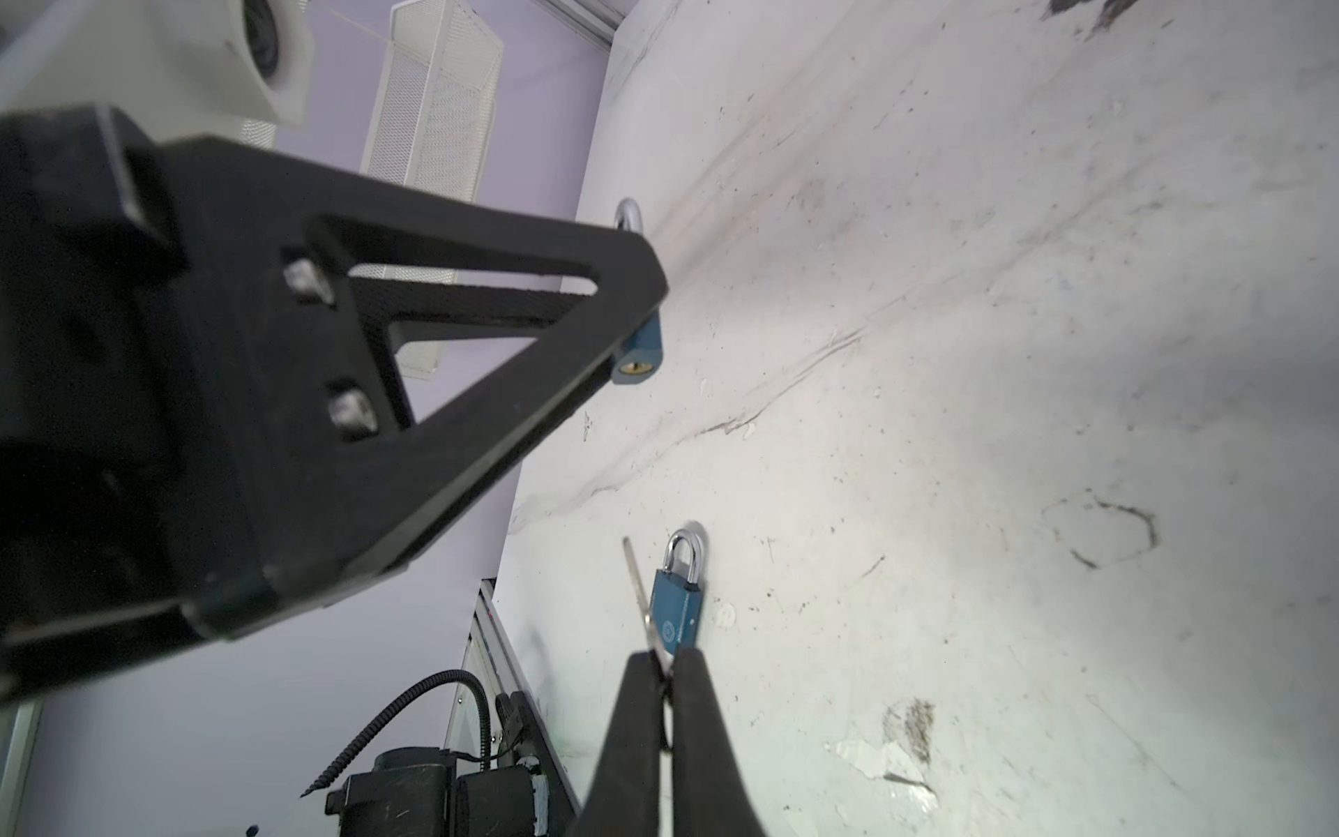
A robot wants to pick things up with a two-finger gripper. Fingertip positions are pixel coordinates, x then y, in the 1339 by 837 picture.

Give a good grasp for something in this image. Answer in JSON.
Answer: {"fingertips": [[649, 567], [726, 621]]}

